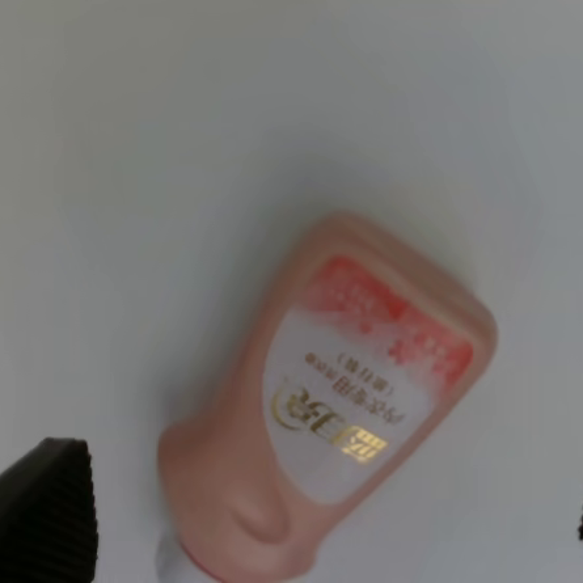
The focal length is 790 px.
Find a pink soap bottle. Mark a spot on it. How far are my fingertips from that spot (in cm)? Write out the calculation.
Where the fingertips would meet: pixel (333, 468), depth ≈ 12.4 cm
Pink soap bottle: pixel (367, 343), depth ≈ 17.9 cm
Forward = object depth - fingertip depth = 17.9 - 12.4 = 5.5 cm
Right of the fingertips ≈ 0.9 cm
Down from the fingertips ≈ -1.4 cm
Total distance = sqrt(forward^2 + right^2 + down^2) = sqrt(5.5^2 + 0.9^2 + (-1.4)^2) = 5.7 cm
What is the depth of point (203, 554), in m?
0.20
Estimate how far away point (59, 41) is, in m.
0.20
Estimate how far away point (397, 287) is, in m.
0.17
